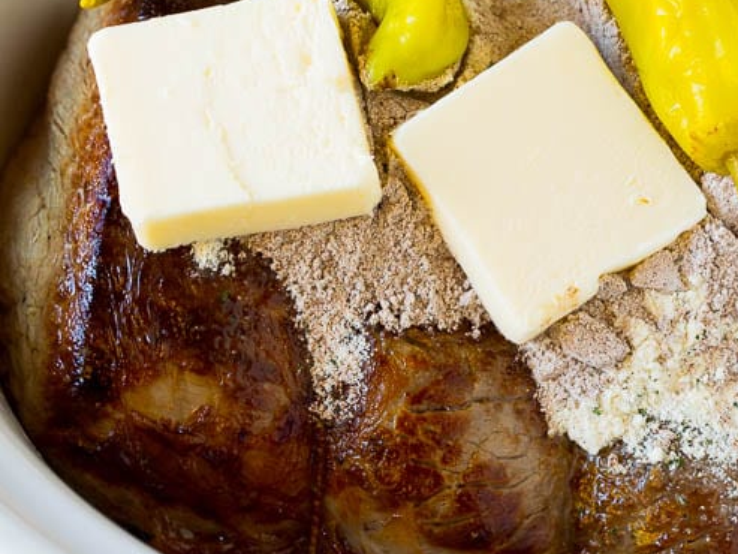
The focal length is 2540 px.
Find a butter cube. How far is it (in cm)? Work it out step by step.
Position in the image: (545, 178)
Edge pixels: (499, 63), (592, 295)
Apparent span = sqrt((592 - 499)**2 + (295 - 63)**2) = 250 px
Actual span ~ 3.8 cm
Depth = focal length * actual span / apparent span = 2540 * 3.8 / 250 = 38.6 cm
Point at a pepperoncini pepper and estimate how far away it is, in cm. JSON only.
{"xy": [686, 18], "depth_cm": 38.9}
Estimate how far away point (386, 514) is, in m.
0.38
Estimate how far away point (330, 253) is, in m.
0.39
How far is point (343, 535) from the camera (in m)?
0.39
